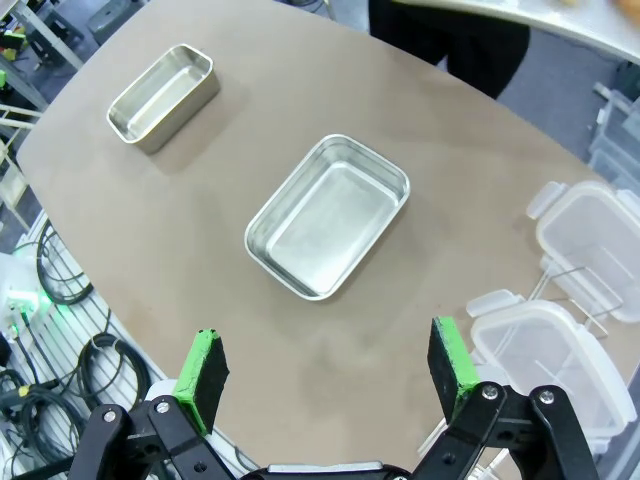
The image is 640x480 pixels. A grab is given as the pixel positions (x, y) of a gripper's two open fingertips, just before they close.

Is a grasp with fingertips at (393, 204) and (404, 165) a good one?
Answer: No

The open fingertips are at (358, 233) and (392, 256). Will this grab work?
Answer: Yes

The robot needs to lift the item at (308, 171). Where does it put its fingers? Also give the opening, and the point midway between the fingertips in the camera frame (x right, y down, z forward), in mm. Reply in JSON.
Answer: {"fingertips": [[288, 169], [313, 193]], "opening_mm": 49, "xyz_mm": [-25, -85, 464]}

